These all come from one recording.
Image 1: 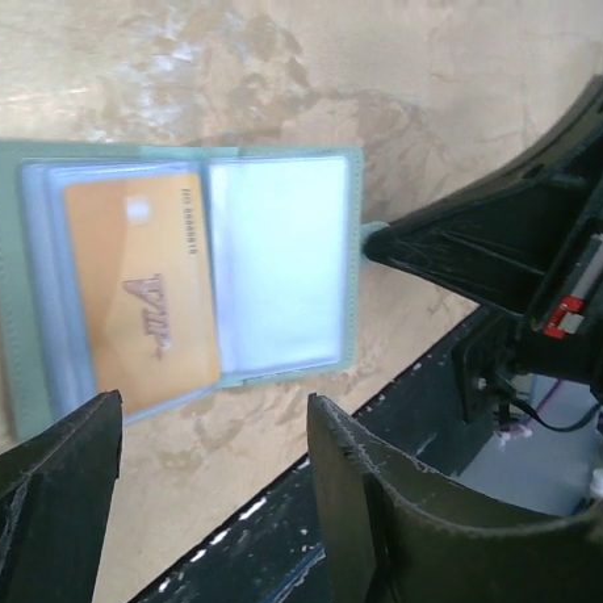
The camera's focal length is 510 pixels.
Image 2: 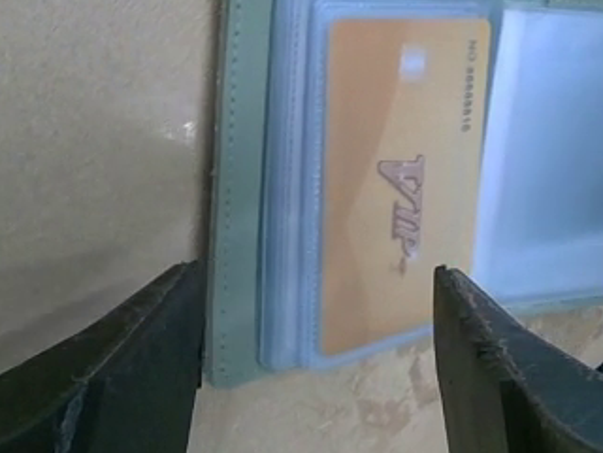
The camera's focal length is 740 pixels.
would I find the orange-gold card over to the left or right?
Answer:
right
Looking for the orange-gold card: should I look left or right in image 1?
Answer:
left
